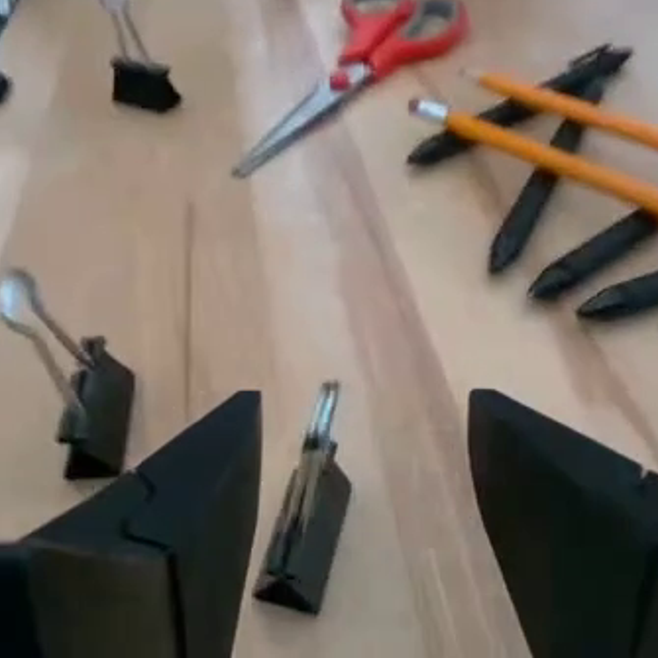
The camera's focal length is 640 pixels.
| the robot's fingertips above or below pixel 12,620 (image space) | above |
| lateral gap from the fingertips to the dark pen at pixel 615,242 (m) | 0.09 right |
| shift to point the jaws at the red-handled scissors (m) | 0.04 right / 0.08 up |
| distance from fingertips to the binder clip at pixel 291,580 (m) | 0.05 |
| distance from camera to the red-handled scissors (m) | 0.33 |
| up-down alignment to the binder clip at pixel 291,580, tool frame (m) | 0.04 down |
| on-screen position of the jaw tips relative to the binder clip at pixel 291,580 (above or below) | above |
